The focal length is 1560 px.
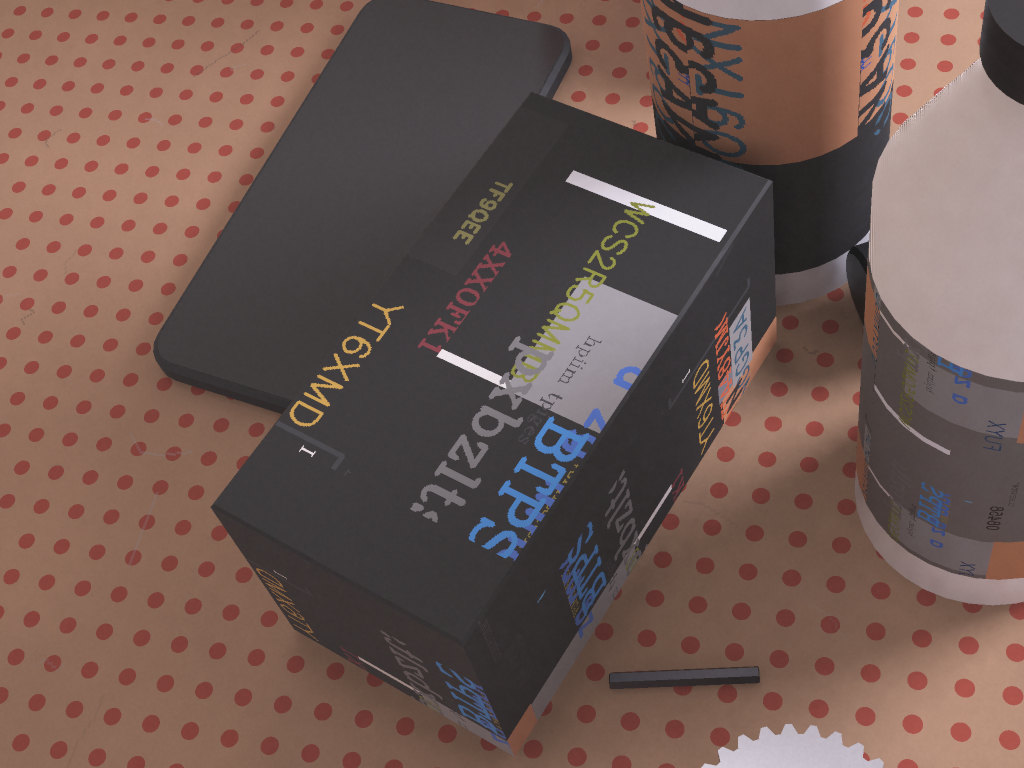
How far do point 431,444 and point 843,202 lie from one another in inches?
5.32

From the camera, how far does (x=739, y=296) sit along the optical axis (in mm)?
390

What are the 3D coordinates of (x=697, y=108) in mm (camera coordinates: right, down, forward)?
(46, -68, 382)

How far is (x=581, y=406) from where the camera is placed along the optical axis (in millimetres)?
350

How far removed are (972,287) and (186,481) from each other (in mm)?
239

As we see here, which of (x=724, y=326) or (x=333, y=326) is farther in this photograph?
(x=333, y=326)

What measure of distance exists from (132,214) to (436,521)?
208mm

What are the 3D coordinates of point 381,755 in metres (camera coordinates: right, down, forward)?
(-0.033, 0.093, 0.389)

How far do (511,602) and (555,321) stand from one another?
68 millimetres

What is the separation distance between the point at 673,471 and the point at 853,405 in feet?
0.187

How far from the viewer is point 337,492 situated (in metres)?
0.348

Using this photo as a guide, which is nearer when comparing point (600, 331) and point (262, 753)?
point (600, 331)

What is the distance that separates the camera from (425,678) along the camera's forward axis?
1.208ft

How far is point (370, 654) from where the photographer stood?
38.1 centimetres

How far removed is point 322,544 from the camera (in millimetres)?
341

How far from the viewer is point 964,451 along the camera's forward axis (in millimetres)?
327

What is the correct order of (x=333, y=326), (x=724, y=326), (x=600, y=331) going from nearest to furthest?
1. (x=600, y=331)
2. (x=724, y=326)
3. (x=333, y=326)

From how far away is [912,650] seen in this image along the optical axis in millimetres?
382

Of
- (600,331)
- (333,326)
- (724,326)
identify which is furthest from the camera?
(333,326)

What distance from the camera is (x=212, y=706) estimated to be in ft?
1.322

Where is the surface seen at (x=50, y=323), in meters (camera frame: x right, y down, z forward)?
(-0.142, -0.019, 0.480)

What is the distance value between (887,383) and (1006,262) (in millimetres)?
57

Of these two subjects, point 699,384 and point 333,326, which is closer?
point 699,384
